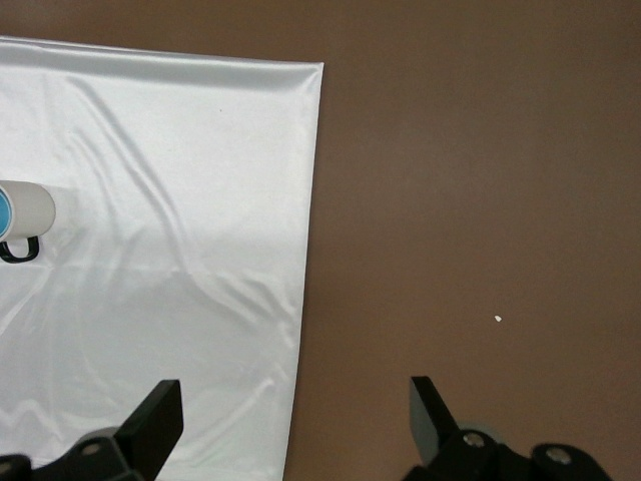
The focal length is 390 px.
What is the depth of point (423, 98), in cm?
56.6
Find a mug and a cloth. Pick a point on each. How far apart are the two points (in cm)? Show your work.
Mug: pixel (27, 207), depth ≈ 56.8 cm
Cloth: pixel (172, 159), depth ≈ 59.7 cm
Offset in the image plane ≈ 21.9 cm
Depth offset = 59.7 − 56.8 = 2.9 cm
Total distance = √(offset in the image plane² + depth offset²) = √(21.9² + 2.9²) = 22.1 cm
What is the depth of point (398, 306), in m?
0.603
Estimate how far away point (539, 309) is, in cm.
58.9
